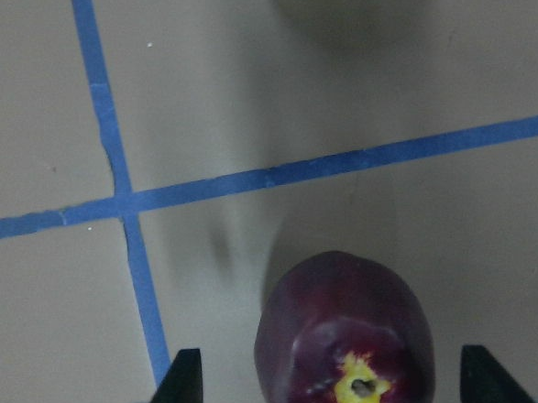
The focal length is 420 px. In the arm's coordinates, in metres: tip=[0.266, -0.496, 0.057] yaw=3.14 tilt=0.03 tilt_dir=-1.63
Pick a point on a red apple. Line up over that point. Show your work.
Red apple: at (343, 344)
Spot straight below the gripper: (328, 356)
Error right in the picture ≈ 0.004 m
Error up in the picture ≈ 0.010 m
Picture right, in the arm's axes = (cos(yaw), sin(yaw)) = (cos(3.14), sin(3.14)) = (-1.000, 0.002)
Picture up, in the arm's axes = (-sin(yaw), cos(yaw)) = (-0.002, -1.000)
Move = error right · picture right + error up · picture up = 0.004 · (-1.000, 0.002) + 0.010 · (-0.002, -1.000) = (-0.004, -0.010) m
Target = tip + move = (0.266, -0.496) + (-0.004, -0.010) = (0.262, -0.506) m
Length of the move = √((-0.004)² + (-0.010)²) = 0.011 m
Lined up to begin with (within 0.02 m)? 0.011 < 0.02, so yes
